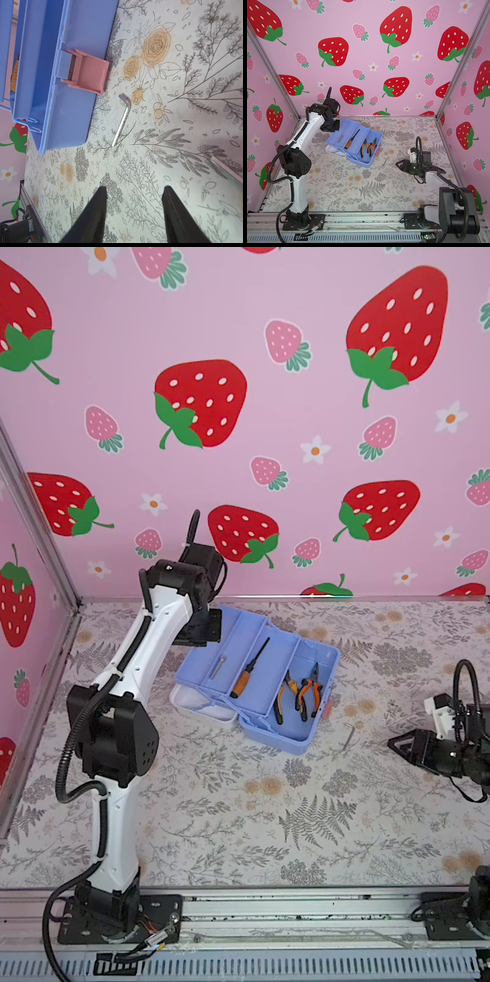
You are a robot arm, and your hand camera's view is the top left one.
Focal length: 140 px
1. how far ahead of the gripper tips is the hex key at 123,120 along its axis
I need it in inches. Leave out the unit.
4.0
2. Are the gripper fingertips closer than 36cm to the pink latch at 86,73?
yes
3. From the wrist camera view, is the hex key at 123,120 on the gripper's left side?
yes
